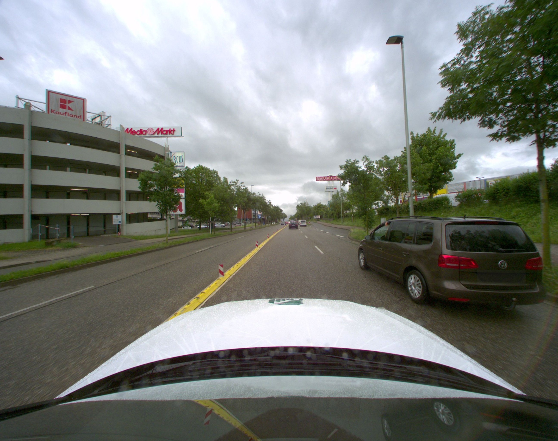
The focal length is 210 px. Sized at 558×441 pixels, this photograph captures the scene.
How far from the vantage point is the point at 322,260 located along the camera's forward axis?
7970 millimetres

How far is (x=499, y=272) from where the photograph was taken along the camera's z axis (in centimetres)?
274

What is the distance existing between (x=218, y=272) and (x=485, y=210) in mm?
20713

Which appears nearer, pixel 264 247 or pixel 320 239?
pixel 264 247

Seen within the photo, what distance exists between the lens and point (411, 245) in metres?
4.09

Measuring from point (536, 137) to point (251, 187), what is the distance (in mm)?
48115

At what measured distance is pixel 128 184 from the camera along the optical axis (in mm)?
26617

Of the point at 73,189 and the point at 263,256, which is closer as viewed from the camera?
the point at 263,256

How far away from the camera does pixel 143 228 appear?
28.1 metres

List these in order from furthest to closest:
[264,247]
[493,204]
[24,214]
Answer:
[24,214] > [493,204] > [264,247]

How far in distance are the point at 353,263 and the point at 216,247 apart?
364 inches

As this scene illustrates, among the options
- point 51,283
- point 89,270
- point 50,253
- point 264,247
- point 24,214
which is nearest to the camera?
point 51,283

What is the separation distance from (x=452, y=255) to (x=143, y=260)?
11387 millimetres

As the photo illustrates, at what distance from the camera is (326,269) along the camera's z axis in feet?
21.5

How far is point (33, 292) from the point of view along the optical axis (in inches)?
213

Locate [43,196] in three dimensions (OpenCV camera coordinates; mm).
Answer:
(-27413, -2632, 23903)

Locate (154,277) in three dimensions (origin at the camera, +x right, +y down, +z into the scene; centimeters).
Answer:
(-378, 170, 616)

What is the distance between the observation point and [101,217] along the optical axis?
2739cm

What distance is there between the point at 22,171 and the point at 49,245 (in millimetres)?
9713

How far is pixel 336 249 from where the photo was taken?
1099 cm

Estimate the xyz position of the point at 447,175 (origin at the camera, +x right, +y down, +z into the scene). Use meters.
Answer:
(18.33, -4.81, 23.28)

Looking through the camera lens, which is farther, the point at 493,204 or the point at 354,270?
the point at 493,204

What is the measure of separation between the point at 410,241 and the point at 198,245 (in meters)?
14.2
